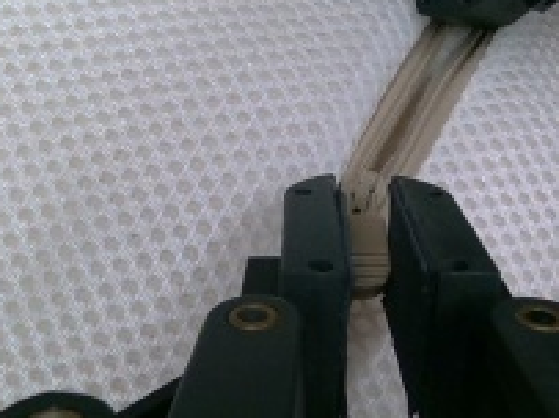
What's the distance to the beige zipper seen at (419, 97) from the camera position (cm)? 13.3
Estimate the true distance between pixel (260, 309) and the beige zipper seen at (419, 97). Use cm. 7.8
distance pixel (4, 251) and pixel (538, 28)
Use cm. 12.6
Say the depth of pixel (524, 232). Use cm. 12.4
